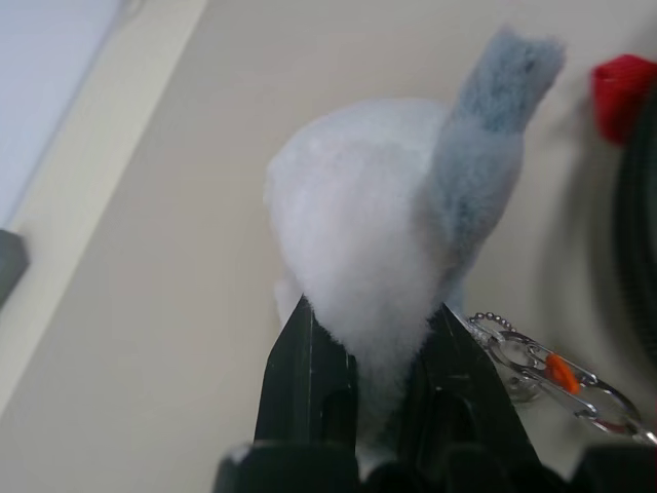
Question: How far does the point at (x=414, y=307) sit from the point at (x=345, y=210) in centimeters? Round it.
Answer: 2 centimeters

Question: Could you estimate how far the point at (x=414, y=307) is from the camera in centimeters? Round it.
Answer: 7 centimeters

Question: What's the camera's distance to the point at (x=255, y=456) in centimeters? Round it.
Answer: 5 centimeters

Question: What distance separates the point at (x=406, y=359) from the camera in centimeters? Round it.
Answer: 7 centimeters

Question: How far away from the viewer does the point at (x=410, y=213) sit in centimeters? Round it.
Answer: 7 centimeters

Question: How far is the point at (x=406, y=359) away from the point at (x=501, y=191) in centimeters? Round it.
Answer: 3 centimeters

